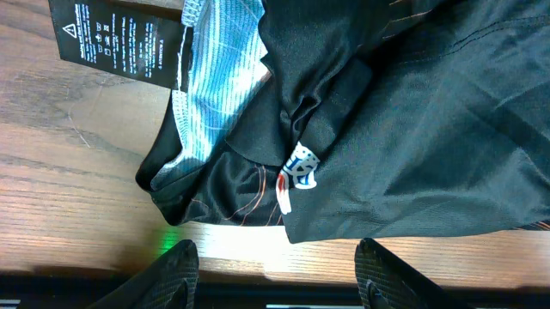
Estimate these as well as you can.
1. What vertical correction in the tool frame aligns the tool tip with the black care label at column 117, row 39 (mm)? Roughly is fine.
64 up
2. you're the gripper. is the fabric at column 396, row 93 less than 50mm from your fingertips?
no
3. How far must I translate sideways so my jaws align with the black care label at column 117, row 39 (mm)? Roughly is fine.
70 left
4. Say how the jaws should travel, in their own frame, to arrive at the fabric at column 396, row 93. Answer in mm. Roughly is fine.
60 right, then 38 up, then 68 forward
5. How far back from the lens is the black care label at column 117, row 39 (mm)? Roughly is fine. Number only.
123
